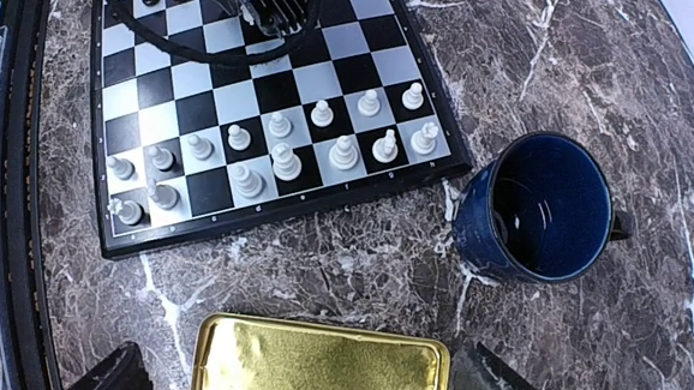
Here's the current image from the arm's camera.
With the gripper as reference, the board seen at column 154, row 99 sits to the left.
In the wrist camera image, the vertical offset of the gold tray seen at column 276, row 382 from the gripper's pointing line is 0.163 m down.
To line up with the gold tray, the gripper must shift left.
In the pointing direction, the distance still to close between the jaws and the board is 0.240 m.
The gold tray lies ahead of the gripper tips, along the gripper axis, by 0.104 m.
